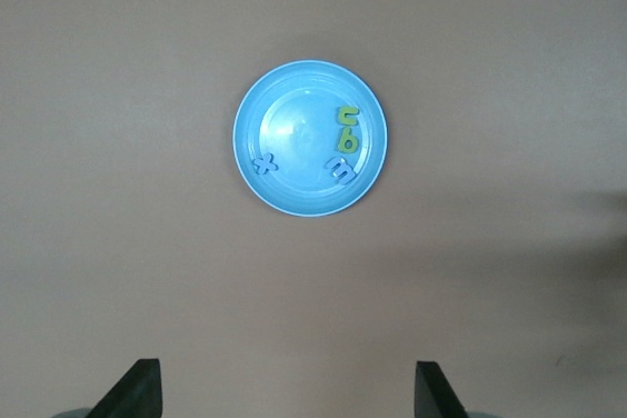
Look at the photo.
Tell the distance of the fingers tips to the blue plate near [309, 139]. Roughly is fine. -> 0.45 metres.
